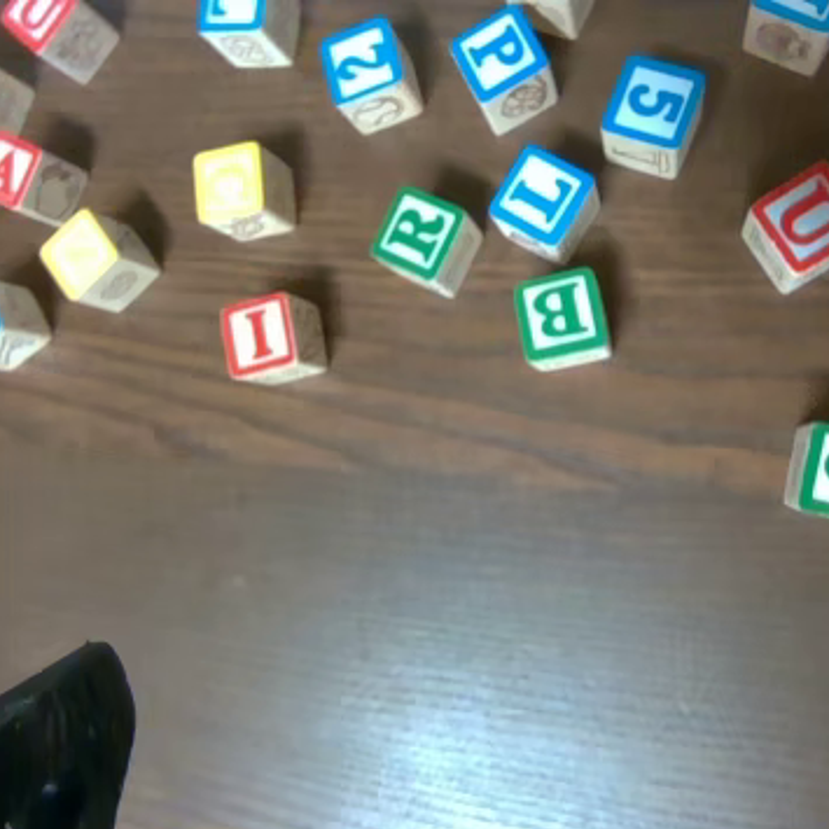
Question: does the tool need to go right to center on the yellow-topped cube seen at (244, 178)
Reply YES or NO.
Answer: NO.

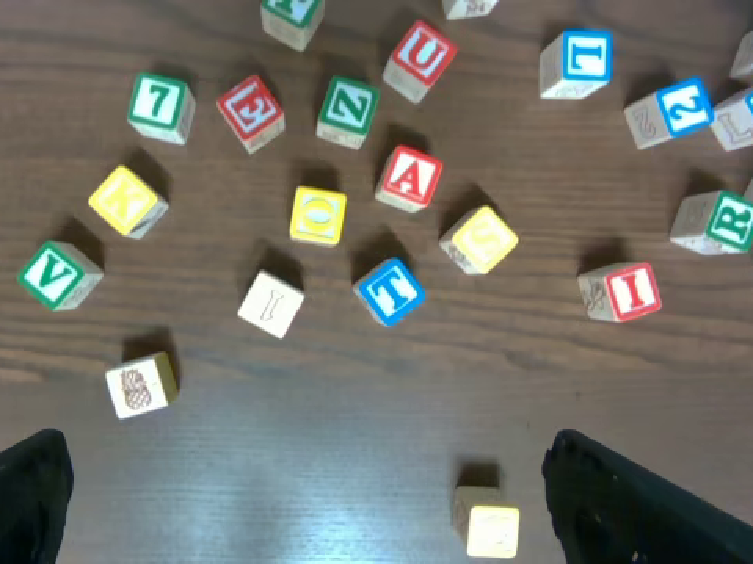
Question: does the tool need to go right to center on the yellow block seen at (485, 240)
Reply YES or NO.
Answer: YES.

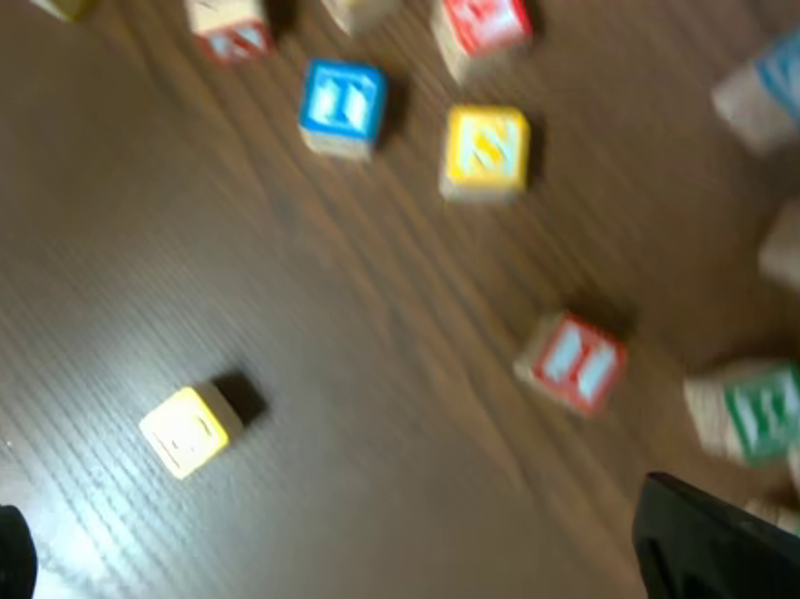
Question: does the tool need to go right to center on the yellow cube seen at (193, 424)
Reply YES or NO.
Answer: NO.

